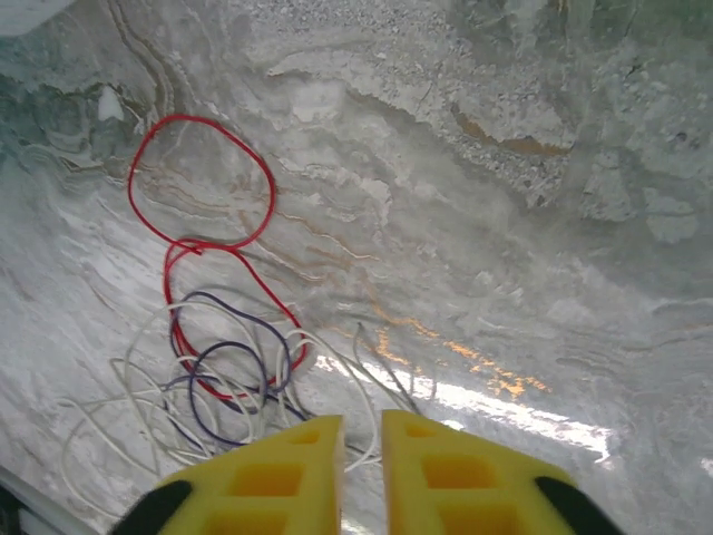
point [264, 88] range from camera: 18.0 centimetres
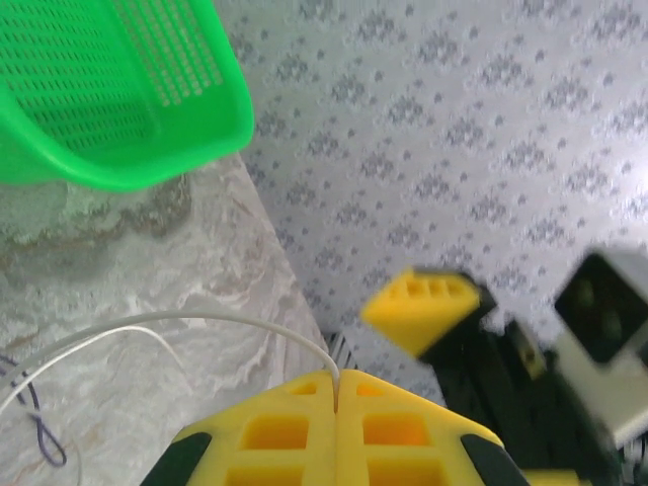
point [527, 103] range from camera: 51.4 centimetres
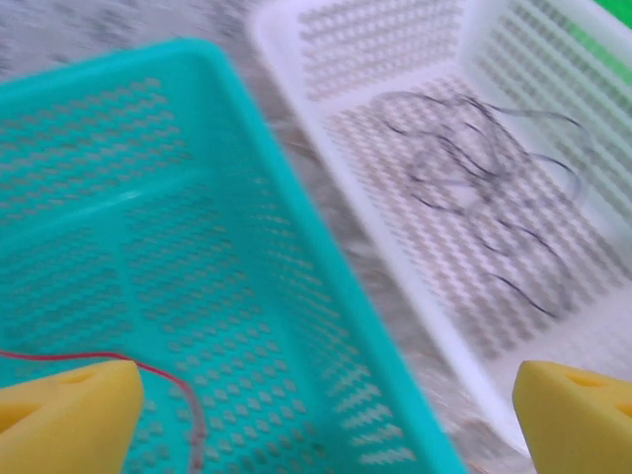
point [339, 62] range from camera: 35.9 centimetres
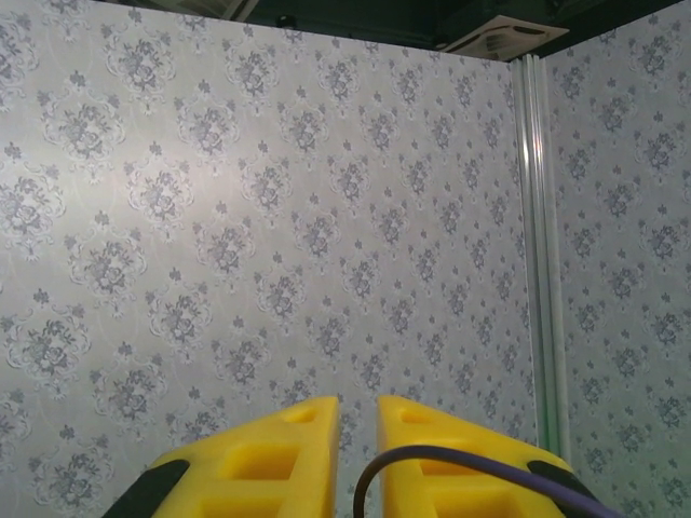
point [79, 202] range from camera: 39.3 centimetres
